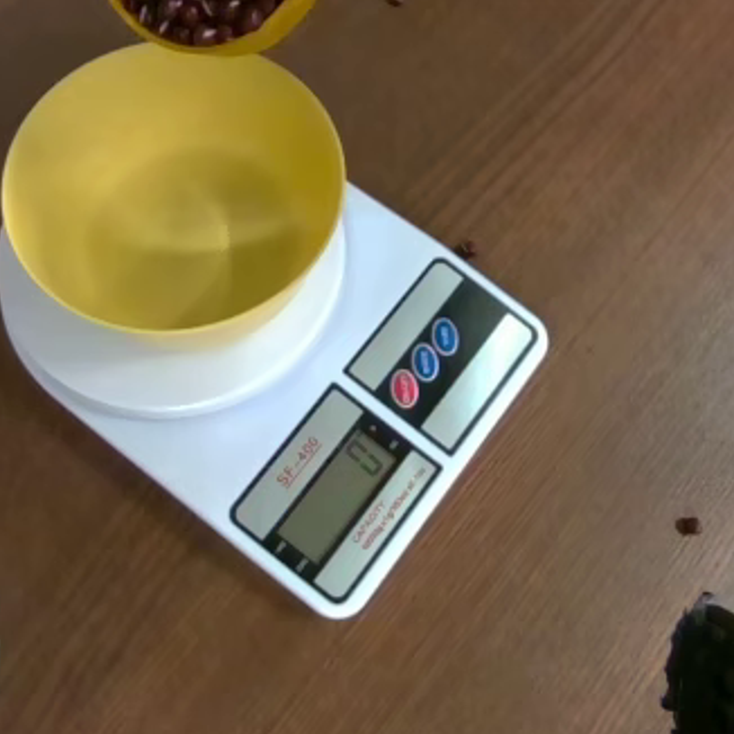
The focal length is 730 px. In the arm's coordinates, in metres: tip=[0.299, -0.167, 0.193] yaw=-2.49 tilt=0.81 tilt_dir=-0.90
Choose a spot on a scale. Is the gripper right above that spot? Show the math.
Scale: pixel (309, 431)
Spot straight below the gripper: (349, 643)
Gap right in the image ≈ -0.016 m
Gap up in the image ≈ 0.079 m
Image right, in the arm's axes = (cos(yaw), sin(yaw)) = (cos(-2.49), sin(-2.49)) = (-0.795, -0.606)
Image up, in the arm's axes = (-sin(yaw), cos(yaw)) = (0.606, -0.795)
Move = gap right × image right + gap up × image up = -0.016 × (-0.795, -0.606) + 0.079 × (0.606, -0.795) = (0.061, -0.053) m
Goal = tip + move = (0.299, -0.167) + (0.061, -0.053) = (0.360, -0.220) m
Length of the move = √(0.061² + (-0.053)²) = 0.081 m
Lined up (within 0.02 m)? 0.081 ≥ 0.02, so no
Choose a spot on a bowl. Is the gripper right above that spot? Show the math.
Bowl: pixel (174, 176)
Spot straight below the gripper: (349, 643)
Gap right in the image ≈ -0.074 m
Gap up in the image ≈ 0.181 m
Image right, in the arm's axes = (cos(yaw), sin(yaw)) = (cos(-2.49), sin(-2.49)) = (-0.795, -0.606)
Image up, in the arm's axes = (-sin(yaw), cos(yaw)) = (0.606, -0.795)
Move = gap right × image right + gap up × image up = -0.074 × (-0.795, -0.606) + 0.181 × (0.606, -0.795) = (0.169, -0.099) m
Goal = tip + move = (0.299, -0.167) + (0.169, -0.099) = (0.468, -0.266) m
Length of the move = √(0.169² + (-0.099)²) = 0.196 m
Lined up (within 0.02 m)? 0.196 ≥ 0.02, so no
